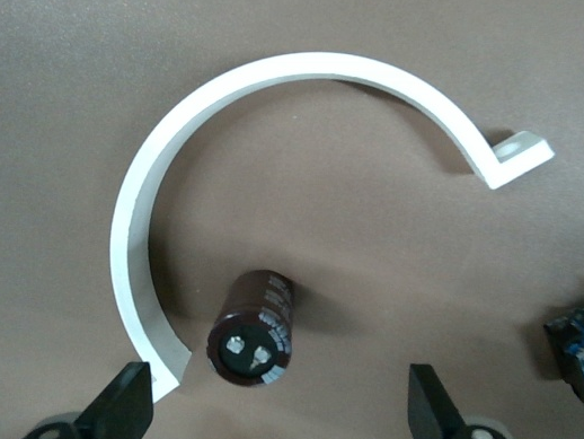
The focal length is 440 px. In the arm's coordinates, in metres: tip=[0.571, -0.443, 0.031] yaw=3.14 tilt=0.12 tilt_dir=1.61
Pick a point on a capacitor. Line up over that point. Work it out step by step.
Capacitor: at (250, 336)
Going straight down, the gripper lands at: (285, 344)
Gap right in the picture ≈ -0.008 m
Gap up in the picture ≈ 0.027 m
Picture right, in the arm's axes = (cos(yaw), sin(yaw)) = (cos(3.14), sin(3.14)) = (-1.000, 0.002)
Picture up, in the arm's axes = (-sin(yaw), cos(yaw)) = (-0.002, -1.000)
Move = gap right * picture right + gap up * picture up = -0.008 * (-1.000, 0.002) + 0.027 * (-0.002, -1.000) = (0.008, -0.027) m
Target = tip + move = (0.571, -0.443) + (0.008, -0.027) = (0.579, -0.470) m
Length of the move = sqrt(0.008^2 + (-0.027)^2) = 0.028 m
Lined up before moving (within 0.02 m)? 0.028 >= 0.02, so no
